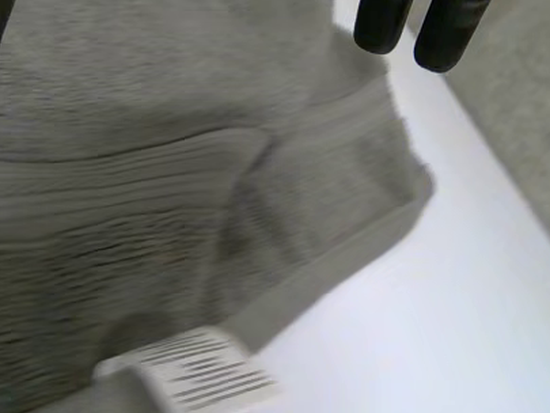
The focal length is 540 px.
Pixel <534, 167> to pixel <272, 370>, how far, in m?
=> 0.524 meters
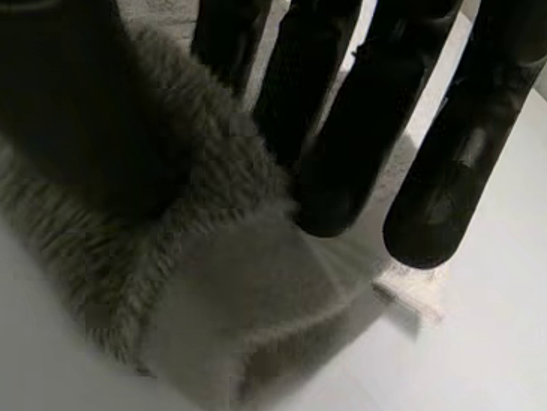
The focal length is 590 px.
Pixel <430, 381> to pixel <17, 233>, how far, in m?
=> 0.127 meters
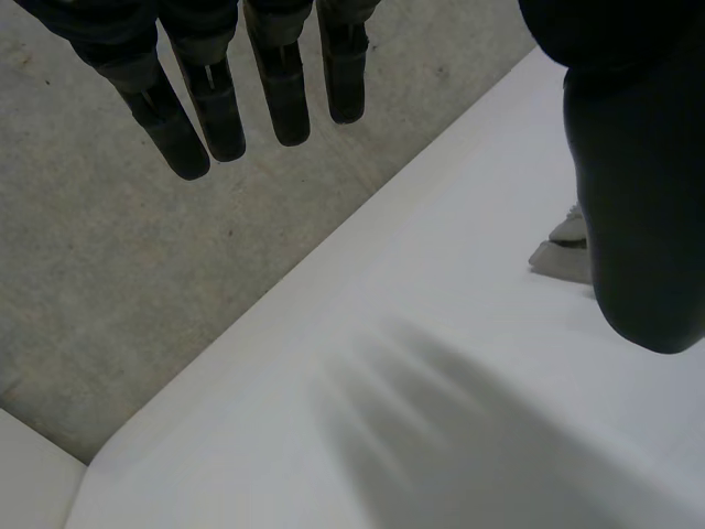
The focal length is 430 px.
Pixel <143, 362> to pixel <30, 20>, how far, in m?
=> 0.435 meters
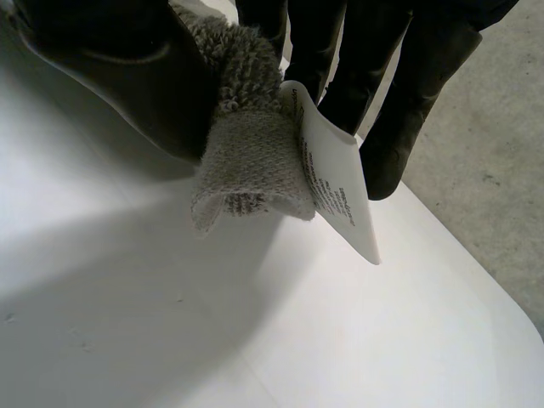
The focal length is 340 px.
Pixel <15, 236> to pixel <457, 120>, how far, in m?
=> 0.617 meters
